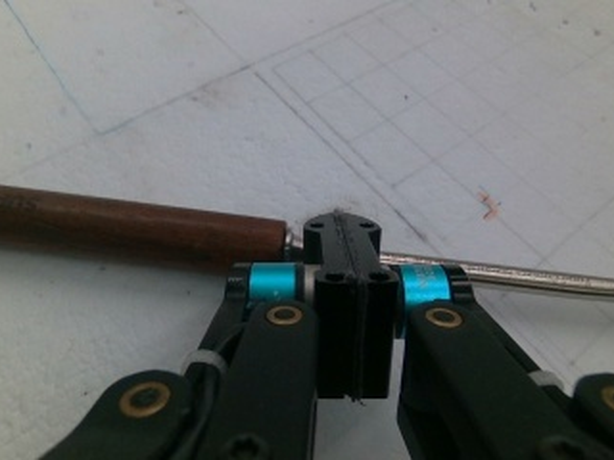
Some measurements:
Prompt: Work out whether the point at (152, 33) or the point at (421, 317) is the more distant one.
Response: the point at (152, 33)

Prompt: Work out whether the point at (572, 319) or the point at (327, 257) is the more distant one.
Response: the point at (572, 319)

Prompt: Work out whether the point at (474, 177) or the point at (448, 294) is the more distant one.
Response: the point at (474, 177)

